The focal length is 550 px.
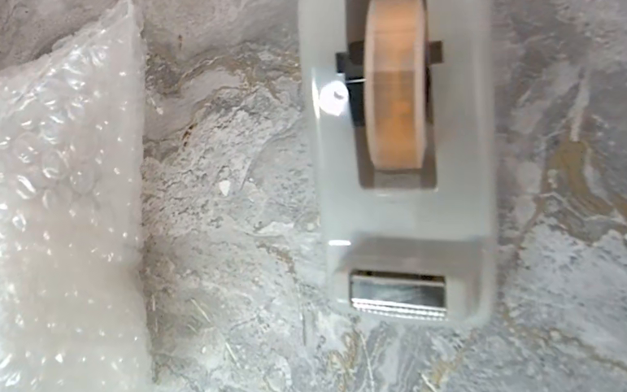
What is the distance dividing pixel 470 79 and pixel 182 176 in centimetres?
12.9

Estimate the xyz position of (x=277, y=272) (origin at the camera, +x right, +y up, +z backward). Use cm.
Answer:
(-1.7, -2.8, -23.0)

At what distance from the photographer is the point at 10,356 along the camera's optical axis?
0.161 meters

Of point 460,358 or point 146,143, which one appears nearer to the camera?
point 460,358

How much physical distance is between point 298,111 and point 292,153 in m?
0.016

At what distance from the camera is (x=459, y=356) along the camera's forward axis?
213 mm

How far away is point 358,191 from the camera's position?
18.8 centimetres

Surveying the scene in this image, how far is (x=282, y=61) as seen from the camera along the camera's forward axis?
0.758 feet

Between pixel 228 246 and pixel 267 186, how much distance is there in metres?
0.030

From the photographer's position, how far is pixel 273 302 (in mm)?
230

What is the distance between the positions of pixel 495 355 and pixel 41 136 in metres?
0.168

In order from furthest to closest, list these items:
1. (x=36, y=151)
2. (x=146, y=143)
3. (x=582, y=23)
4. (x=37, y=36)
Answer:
(x=37, y=36) → (x=146, y=143) → (x=582, y=23) → (x=36, y=151)

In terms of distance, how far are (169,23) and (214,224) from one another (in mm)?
91

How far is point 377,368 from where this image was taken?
0.220 m

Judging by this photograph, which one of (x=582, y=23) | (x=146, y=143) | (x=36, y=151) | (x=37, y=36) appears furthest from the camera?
(x=37, y=36)

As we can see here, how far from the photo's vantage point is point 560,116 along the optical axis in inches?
8.11

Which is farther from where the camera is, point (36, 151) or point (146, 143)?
point (146, 143)

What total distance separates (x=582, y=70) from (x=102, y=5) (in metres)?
0.205

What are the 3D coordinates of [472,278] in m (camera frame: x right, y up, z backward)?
(0.043, -0.021, -0.182)

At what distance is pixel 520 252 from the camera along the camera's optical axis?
0.209 m

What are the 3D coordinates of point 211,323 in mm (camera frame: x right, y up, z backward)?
(-45, -50, -237)

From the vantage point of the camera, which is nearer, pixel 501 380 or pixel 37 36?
pixel 501 380

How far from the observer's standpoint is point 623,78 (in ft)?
0.663
